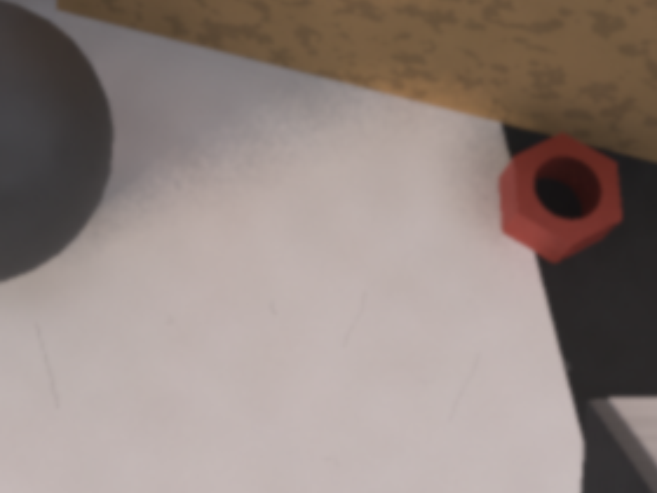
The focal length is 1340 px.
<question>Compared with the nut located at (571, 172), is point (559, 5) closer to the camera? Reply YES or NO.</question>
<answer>YES.</answer>
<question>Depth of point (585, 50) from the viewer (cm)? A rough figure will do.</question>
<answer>19 cm.</answer>
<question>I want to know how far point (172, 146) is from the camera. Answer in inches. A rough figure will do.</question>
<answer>8 in.</answer>
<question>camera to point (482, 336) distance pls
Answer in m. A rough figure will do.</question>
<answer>0.20 m.</answer>
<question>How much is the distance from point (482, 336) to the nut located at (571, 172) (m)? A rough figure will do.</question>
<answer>0.03 m.</answer>
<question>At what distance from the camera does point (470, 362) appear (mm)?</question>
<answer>202 mm.</answer>
